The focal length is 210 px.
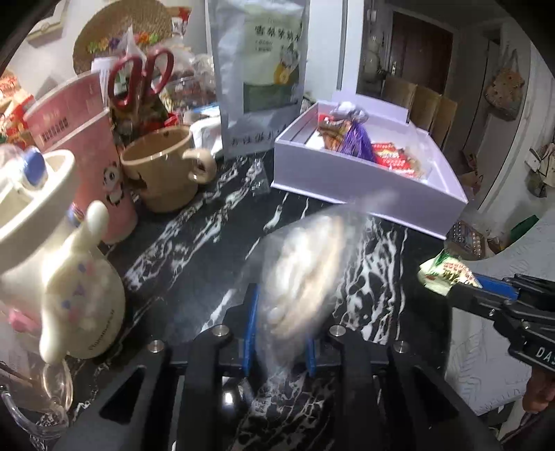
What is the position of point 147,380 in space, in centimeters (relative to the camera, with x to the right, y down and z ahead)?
(-4.1, 4.6, 4.6)

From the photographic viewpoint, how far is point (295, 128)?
0.25 m

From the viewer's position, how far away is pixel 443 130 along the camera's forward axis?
507mm

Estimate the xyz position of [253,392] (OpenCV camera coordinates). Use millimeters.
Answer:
(-15, 104, 111)

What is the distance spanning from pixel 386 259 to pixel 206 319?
0.17 meters

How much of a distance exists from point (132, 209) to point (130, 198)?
0.01m

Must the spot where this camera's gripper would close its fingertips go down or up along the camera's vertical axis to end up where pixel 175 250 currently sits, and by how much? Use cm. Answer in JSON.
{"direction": "up", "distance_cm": 2.0}

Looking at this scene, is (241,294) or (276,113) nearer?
(241,294)

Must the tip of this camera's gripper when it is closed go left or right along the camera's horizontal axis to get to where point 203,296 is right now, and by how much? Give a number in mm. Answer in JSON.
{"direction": "left", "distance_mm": 58}

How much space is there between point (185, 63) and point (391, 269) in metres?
0.56

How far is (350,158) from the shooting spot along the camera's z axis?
0.18 meters

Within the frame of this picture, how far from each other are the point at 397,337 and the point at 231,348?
0.13m

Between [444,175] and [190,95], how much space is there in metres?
0.47

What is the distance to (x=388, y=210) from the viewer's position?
0.21m

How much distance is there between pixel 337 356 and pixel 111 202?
0.22m

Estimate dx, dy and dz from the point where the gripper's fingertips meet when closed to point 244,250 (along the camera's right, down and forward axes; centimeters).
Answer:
(-2.9, -2.1, 5.8)

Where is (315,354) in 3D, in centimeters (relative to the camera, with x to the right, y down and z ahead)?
(1.4, 4.3, 6.7)

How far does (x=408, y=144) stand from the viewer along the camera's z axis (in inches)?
11.14

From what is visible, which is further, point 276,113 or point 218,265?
point 276,113

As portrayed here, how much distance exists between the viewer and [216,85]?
0.20m

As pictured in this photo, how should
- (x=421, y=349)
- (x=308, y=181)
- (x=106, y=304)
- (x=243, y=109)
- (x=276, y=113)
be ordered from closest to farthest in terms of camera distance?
(x=106, y=304), (x=421, y=349), (x=308, y=181), (x=243, y=109), (x=276, y=113)

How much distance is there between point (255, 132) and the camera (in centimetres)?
28.1

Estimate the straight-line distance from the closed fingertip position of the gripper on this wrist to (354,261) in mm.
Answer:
87

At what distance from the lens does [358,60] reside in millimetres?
390

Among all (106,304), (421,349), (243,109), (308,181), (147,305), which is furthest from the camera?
(243,109)

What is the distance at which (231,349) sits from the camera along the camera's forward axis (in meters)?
0.07

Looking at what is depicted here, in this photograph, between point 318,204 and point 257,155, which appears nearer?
point 318,204
